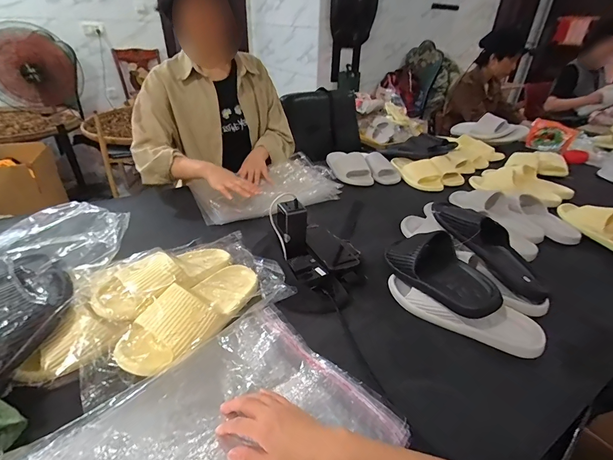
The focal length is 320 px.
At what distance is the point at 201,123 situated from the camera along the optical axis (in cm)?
110.5

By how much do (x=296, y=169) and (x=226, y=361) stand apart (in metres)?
0.735

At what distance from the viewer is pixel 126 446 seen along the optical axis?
386mm

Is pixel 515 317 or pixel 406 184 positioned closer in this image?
pixel 515 317

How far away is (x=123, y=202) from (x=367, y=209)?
27.81 inches

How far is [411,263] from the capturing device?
2.055 feet

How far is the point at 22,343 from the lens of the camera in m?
0.443

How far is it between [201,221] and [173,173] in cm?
21.2

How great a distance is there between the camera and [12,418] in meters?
0.393

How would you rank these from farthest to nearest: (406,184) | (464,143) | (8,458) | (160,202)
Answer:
(464,143) → (406,184) → (160,202) → (8,458)

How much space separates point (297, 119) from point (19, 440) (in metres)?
1.794

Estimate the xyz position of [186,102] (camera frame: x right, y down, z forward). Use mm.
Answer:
(-397, -422, 1064)

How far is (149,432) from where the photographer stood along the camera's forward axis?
0.404 meters

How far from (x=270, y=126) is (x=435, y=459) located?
1138mm

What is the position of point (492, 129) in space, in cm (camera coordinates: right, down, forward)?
(91.3, -49.0, 158.0)

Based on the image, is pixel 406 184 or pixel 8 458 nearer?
pixel 8 458

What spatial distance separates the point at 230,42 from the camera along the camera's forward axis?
105.4 centimetres

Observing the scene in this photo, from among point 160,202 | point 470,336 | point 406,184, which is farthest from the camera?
point 406,184

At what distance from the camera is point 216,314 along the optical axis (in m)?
0.525

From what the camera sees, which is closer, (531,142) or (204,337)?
(204,337)

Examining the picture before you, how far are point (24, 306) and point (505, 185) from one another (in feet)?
4.383

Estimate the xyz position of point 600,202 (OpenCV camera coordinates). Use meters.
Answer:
(0.859, -0.082, 0.944)

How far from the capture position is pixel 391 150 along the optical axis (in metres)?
1.337
